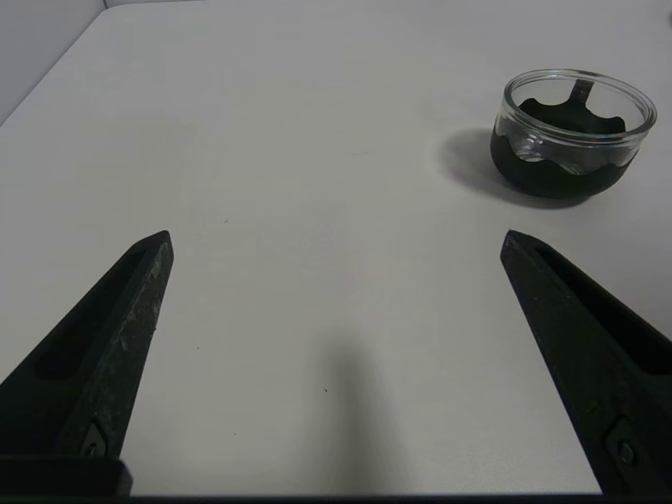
The image puts the spot at pixel (x=507, y=310) at a depth of 220 mm.
The spot at pixel (x=634, y=375) sits 78 mm from the camera.
As the crow flies, the spot at pixel (x=509, y=381) to the spot at pixel (x=477, y=166) is 151 mm.
